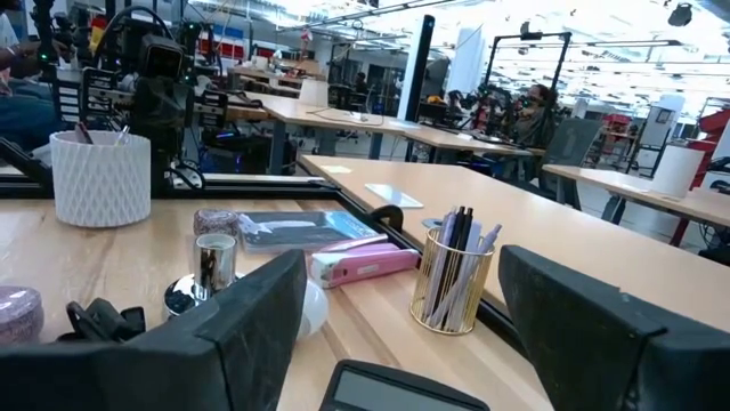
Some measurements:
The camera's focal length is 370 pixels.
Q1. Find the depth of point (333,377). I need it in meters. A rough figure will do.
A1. 0.3 m.

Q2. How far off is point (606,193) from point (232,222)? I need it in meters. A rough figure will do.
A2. 2.5 m.

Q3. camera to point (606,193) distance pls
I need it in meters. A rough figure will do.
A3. 2.3 m.

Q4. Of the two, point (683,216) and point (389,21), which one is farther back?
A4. Point (389,21).

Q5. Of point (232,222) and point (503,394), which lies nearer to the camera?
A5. Point (503,394).

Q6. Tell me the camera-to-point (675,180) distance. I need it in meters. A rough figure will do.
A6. 1.9 m.

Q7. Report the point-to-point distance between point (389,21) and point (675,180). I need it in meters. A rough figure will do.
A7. 3.7 m.

